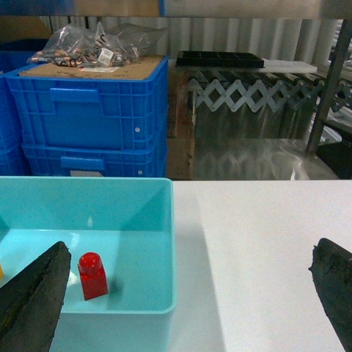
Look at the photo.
Tell me the distance from the viewpoint to the expanding metal conveyor near x=255, y=92. (Unit: inches) Leave out the unit.

60.7

Report the point-to-point distance between the red block near x=92, y=276 and the expanding metal conveyor near x=255, y=92. (Unit: inches) Leave out the unit.

55.3

what is distance of the red block near x=92, y=276 to the camera
(Unit: inches) Leave out the unit.

13.9

In this photo, does the spot at pixel x=5, y=218 lie less than 40 in from the point the shot was taken from? Answer yes or no.

Yes.

The spot at pixel x=201, y=215 is less than 14 in from camera, true? Answer yes or no.

No.

Tell me how far into the scene the spot at pixel x=14, y=337 sits, measured from the camera. (Unit: inches) Leave out the unit.

2.5

What's the depth to the spot at pixel x=345, y=105 in inches? Leave out the unit.

62.6

Tell which is farther away: the spot at pixel x=101, y=166 or the spot at pixel x=10, y=248.

spot at pixel x=101, y=166

